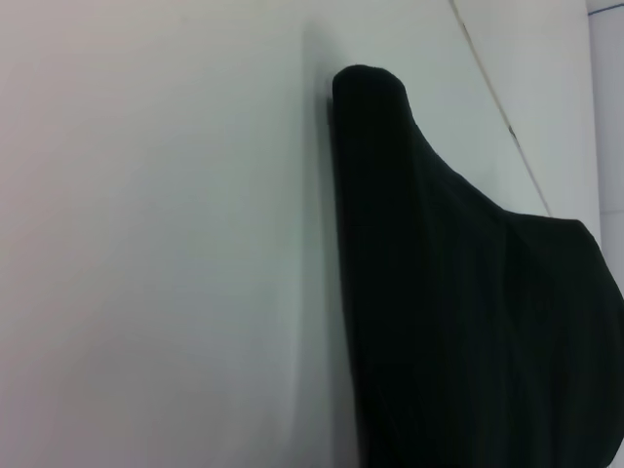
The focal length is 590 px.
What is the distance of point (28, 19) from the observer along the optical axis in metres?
0.107

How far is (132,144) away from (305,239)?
0.223 feet

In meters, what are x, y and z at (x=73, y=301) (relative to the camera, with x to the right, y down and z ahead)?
(-0.042, 0.012, 0.108)

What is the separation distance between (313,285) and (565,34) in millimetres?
689

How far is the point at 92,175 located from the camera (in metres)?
0.115

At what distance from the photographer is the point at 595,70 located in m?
0.945

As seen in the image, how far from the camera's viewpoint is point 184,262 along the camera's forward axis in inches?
5.26

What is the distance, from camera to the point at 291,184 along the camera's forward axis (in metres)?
0.175

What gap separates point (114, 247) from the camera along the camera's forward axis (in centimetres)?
11.8

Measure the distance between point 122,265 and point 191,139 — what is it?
3.7cm

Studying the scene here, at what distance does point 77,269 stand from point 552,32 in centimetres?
65.4

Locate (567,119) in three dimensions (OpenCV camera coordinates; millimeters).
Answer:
(296, -134, 677)

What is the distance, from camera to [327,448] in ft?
0.574

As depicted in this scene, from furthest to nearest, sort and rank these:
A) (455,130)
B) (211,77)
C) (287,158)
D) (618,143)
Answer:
(618,143) > (455,130) > (287,158) > (211,77)

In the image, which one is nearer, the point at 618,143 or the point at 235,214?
the point at 235,214

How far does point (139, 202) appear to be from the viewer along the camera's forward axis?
125 mm

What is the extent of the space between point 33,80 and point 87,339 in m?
0.048

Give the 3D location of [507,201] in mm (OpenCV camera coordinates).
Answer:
(136, -25, 402)

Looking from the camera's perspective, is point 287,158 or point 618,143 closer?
point 287,158

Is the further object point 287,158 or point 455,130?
point 455,130

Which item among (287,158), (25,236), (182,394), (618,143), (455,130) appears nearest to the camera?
(25,236)

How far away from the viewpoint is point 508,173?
0.413m
